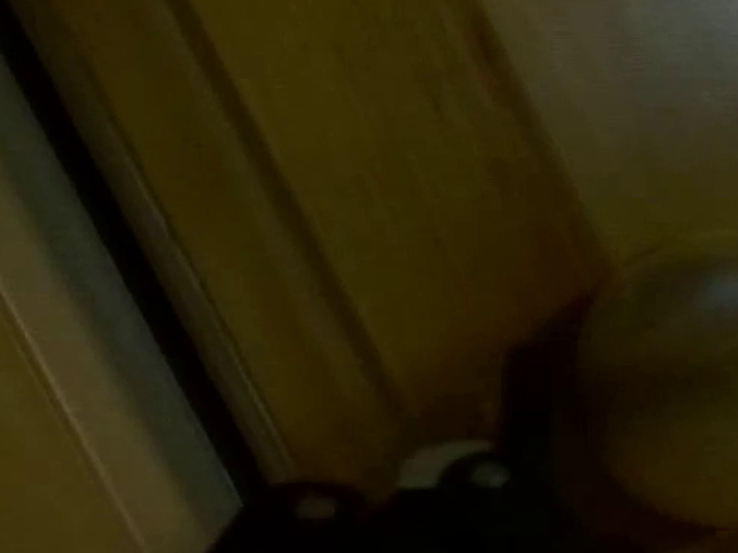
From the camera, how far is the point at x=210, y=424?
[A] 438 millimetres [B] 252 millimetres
[B] 252 millimetres
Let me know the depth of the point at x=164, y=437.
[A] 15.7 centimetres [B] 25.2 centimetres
[B] 25.2 centimetres
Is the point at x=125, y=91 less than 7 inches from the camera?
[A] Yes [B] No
[B] No
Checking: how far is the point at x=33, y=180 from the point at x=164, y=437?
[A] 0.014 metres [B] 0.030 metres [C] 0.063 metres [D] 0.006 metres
[C] 0.063 metres
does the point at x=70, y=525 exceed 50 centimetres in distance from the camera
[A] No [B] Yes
[A] No
